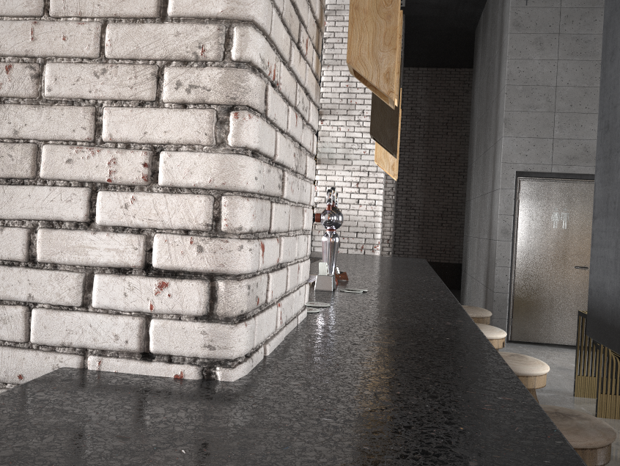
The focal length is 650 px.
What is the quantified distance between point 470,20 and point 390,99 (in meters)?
10.5

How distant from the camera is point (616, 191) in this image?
13.9 feet

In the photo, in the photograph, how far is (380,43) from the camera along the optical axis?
1.65 meters

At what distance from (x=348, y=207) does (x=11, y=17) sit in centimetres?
705

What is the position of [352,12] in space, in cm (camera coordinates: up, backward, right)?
(56, -166, 11)

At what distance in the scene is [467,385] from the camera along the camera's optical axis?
1114 mm

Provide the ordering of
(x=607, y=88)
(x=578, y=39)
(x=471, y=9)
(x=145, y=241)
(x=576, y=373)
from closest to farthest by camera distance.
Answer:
(x=145, y=241)
(x=607, y=88)
(x=576, y=373)
(x=578, y=39)
(x=471, y=9)

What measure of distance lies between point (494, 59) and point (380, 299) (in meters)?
7.54

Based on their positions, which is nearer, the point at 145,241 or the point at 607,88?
the point at 145,241

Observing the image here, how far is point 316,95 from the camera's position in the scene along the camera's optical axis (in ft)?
5.69

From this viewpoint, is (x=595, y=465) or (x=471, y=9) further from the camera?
(x=471, y=9)

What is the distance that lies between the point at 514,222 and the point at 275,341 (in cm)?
711

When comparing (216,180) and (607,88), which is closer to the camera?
(216,180)

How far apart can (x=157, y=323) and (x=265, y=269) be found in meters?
0.26

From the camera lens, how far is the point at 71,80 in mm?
1074

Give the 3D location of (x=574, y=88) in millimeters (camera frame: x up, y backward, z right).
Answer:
(1713, -7719, 3142)

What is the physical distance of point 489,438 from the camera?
837mm

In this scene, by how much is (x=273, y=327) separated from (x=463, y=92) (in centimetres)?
1420

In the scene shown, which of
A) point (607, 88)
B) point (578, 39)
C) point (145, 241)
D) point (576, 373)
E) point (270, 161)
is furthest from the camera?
point (578, 39)

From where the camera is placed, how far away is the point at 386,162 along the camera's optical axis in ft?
11.8

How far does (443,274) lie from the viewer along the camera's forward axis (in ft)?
48.3

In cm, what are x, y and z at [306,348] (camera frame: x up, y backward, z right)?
(-24, -136, -1)

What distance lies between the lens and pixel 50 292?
108 cm
